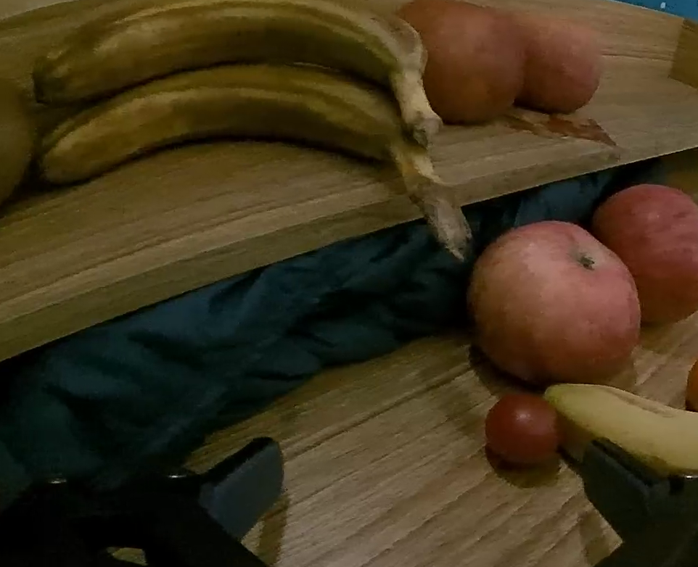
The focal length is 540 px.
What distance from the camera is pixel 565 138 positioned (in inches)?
9.60

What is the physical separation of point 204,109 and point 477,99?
117 mm

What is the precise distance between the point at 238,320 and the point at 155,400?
1.31 inches

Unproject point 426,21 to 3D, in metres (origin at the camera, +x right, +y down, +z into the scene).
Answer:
(0.030, -0.116, 0.217)

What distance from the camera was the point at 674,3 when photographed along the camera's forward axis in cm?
39.3

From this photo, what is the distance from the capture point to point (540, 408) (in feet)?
0.54

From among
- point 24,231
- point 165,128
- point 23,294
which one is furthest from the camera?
point 165,128

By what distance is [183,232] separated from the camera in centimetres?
15.8

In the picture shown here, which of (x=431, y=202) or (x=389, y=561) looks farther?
(x=431, y=202)

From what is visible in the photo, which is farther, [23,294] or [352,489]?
[352,489]

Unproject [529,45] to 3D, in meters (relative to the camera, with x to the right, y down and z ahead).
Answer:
(0.088, -0.124, 0.248)

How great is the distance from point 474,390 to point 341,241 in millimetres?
76

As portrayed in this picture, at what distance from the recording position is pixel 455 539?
0.477 feet

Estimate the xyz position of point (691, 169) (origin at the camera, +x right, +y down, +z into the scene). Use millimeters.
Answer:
(304, -109, 412)

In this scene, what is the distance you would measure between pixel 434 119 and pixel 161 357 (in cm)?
11.2

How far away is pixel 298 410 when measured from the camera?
0.19 m

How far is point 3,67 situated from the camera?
15.7 centimetres

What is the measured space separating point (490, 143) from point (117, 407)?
180 millimetres

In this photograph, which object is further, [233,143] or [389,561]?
[233,143]

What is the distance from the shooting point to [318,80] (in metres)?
0.20

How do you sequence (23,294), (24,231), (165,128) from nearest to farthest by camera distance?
(23,294)
(24,231)
(165,128)

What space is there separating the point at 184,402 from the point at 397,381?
83 millimetres

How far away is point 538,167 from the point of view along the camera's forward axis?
21.8 cm
